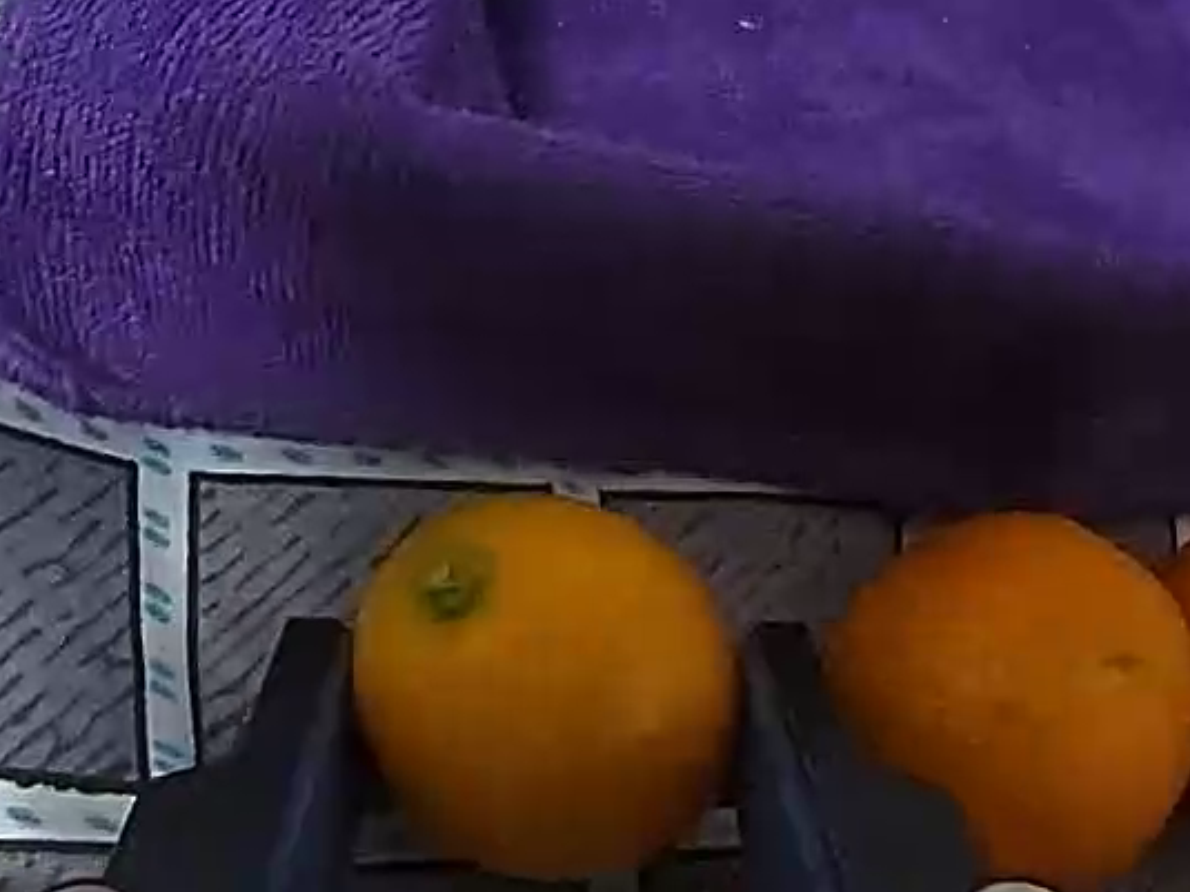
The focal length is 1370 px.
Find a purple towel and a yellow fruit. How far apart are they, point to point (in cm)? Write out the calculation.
Purple towel: at (906, 7), depth ~ 19.2 cm
Yellow fruit: at (548, 679), depth ~ 10.1 cm
Gap across the image ~ 8.9 cm
Depth gap = 19.2 - 10.1 = 9.1 cm
Straight-line distance = sqrt(gap across the image**2 + depth gap**2) = sqrt(8.9**2 + 9.1**2) = 12.7 cm
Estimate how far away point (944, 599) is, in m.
0.123
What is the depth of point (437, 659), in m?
0.102
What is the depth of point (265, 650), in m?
0.124
